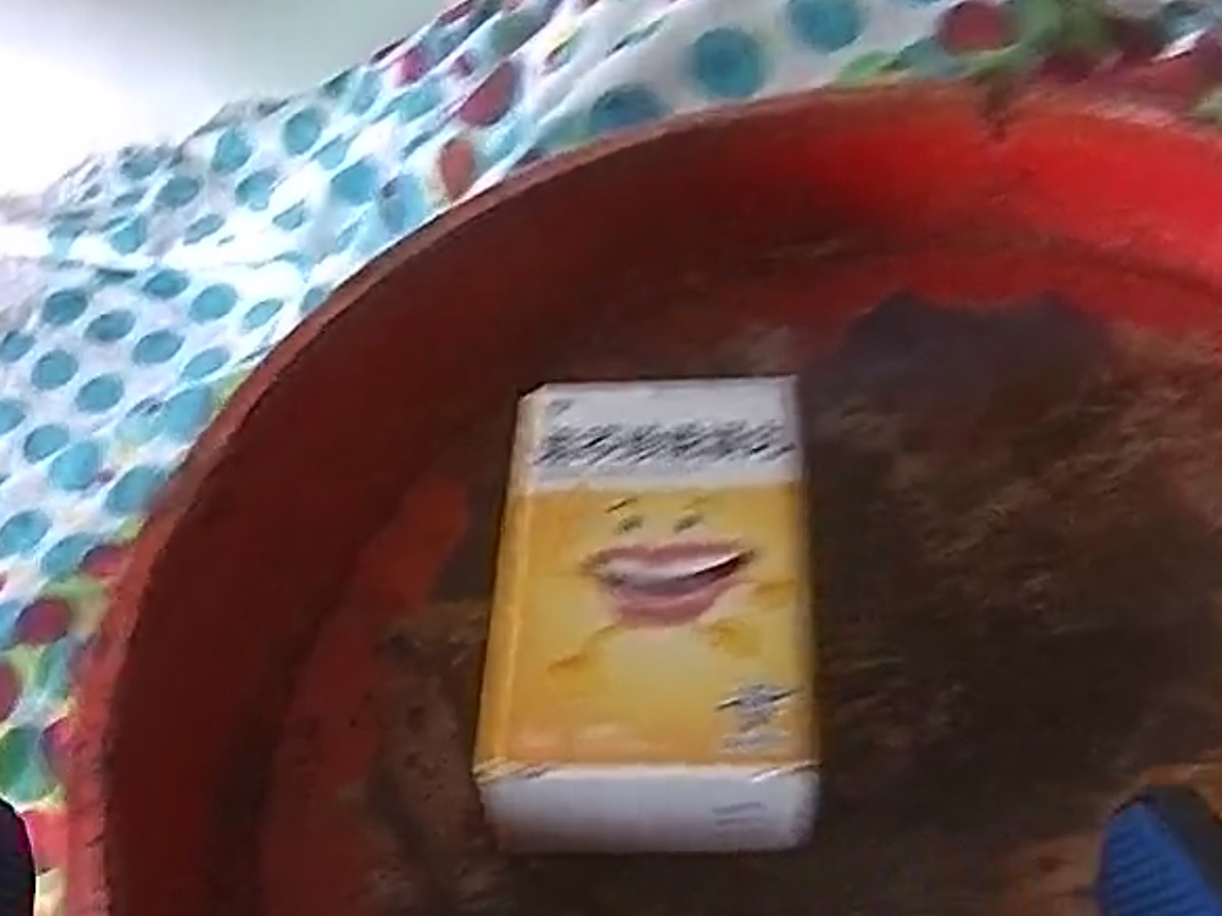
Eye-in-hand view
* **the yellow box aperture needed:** 2.1 inches
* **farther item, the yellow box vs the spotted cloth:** the spotted cloth
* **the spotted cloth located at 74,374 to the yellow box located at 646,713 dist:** 16.8 inches
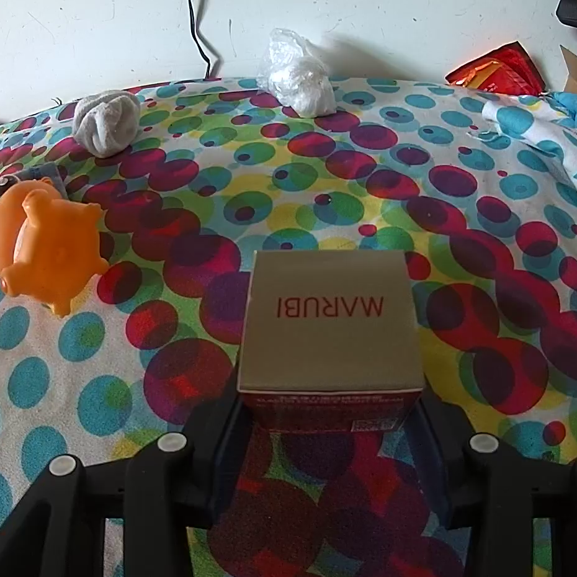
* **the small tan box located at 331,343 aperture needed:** 1.7 inches
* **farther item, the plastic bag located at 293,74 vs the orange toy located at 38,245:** the plastic bag
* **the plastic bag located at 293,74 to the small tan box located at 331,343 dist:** 7.8 inches
